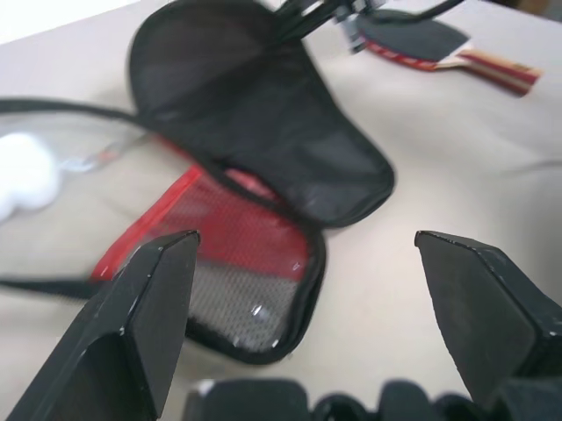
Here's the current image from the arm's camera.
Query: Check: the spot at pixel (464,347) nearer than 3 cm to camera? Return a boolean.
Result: false
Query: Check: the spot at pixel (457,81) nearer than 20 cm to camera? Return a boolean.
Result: false
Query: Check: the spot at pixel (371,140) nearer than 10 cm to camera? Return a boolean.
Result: false
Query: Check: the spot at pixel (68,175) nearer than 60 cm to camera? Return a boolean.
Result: true
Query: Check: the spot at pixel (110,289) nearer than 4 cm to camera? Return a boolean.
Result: false
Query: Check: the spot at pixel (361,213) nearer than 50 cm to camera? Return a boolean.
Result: true
